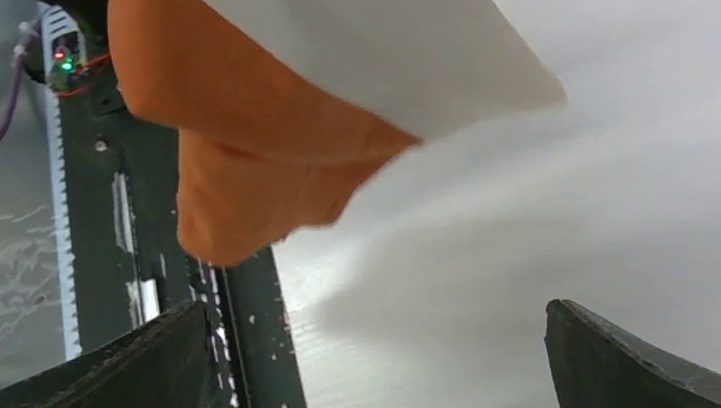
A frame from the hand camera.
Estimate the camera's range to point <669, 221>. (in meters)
0.380 m.
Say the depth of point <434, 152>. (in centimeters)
43.9 cm.
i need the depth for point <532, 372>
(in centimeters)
36.7 cm.
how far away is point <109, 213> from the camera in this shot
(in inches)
19.0 in.
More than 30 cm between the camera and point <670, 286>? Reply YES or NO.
YES.
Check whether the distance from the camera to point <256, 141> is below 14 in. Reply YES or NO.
YES.
